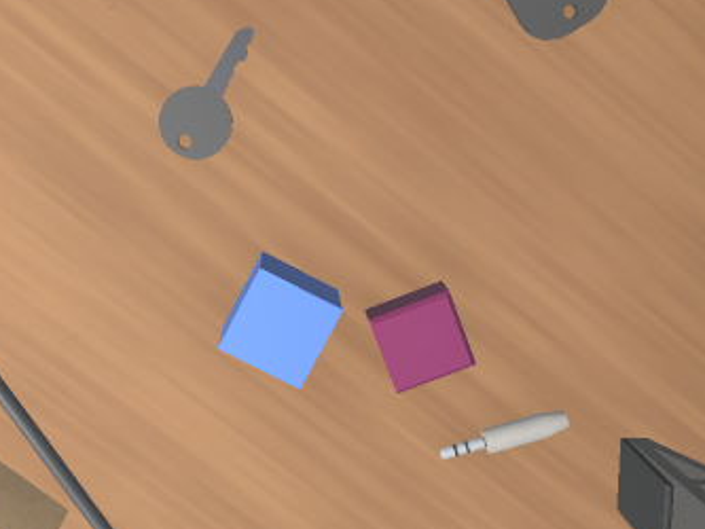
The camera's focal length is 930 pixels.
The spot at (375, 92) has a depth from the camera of 0.27 m.
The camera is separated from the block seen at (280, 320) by 0.25 m.
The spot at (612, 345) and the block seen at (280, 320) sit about 0.10 m from each other.
